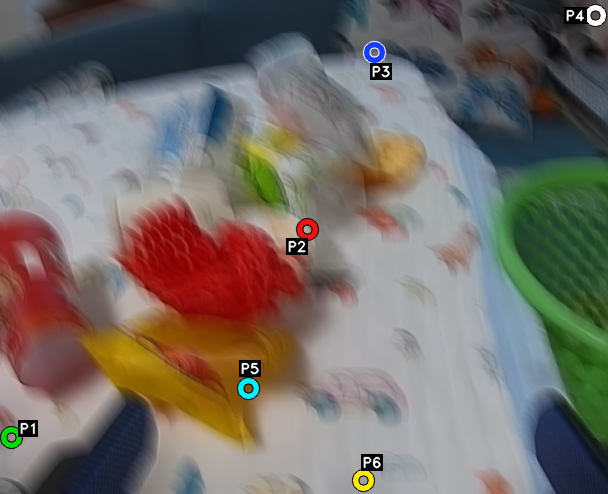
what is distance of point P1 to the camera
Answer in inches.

Around 9.2 in.

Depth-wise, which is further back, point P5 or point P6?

Point P5.

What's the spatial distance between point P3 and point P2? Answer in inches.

Around 42.2 in.

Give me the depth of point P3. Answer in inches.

Around 48.6 in.

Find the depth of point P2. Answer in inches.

Around 12.8 in.

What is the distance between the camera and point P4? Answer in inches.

Around 40.3 in.

